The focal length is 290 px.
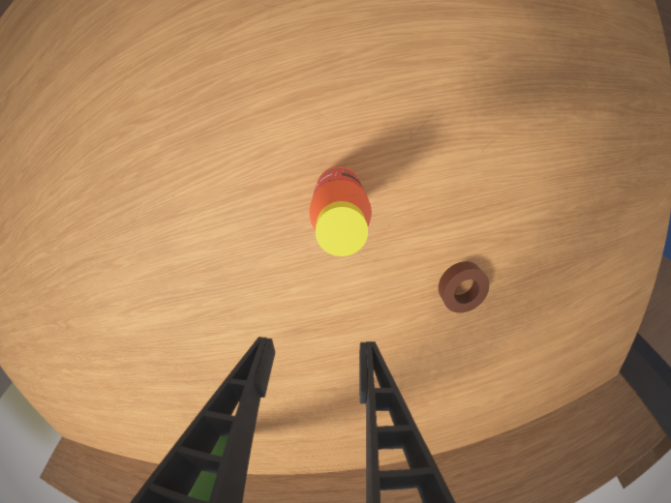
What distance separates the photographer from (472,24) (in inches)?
7.95

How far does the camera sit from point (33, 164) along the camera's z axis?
0.243 meters

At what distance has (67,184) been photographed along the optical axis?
10.25 inches

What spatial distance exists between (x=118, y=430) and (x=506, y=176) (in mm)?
969

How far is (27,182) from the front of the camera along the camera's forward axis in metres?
0.252

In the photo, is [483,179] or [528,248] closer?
[483,179]

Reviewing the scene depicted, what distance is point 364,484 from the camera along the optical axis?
484 mm

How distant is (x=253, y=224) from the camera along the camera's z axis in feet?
0.950

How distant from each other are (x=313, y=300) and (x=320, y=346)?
0.238 ft

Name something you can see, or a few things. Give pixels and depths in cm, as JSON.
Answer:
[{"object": "bottle", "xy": [340, 216], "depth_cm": 16.1}]

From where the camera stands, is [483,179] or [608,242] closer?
[483,179]

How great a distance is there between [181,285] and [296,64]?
0.278 metres

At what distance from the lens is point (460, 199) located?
279 millimetres

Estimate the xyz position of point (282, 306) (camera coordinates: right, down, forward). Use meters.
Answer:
(-0.062, 0.064, 0.331)

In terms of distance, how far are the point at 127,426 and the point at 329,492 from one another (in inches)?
19.91

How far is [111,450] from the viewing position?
59.2 centimetres

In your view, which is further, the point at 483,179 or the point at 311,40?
the point at 483,179

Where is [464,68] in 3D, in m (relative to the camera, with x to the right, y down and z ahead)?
(0.124, -0.177, 0.223)
